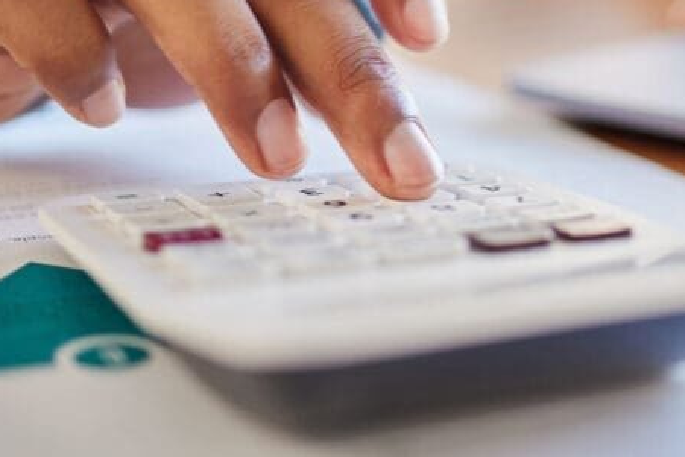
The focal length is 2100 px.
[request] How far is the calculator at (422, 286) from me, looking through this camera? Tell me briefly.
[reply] Estimated at 41.0 cm.
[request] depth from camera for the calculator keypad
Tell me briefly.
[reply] It's about 45.4 cm away.
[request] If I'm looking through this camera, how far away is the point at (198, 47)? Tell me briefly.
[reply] The point at (198, 47) sits about 51.3 cm away.
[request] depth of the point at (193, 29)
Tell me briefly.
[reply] The point at (193, 29) sits about 51.7 cm away.
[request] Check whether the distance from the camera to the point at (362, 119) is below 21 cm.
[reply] No
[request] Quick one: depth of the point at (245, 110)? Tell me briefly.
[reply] 50.7 cm.
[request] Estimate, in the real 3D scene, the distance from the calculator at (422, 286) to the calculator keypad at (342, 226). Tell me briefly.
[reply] I get 4.8 cm.
